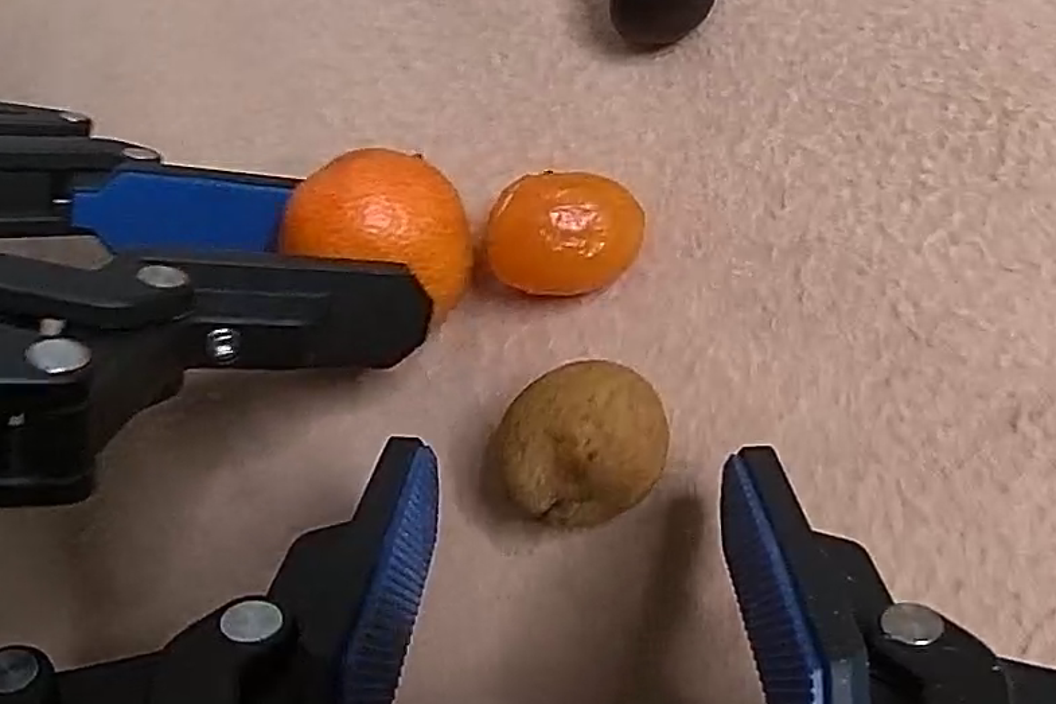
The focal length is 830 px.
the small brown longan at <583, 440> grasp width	3 centimeters
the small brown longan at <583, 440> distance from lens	13 centimeters
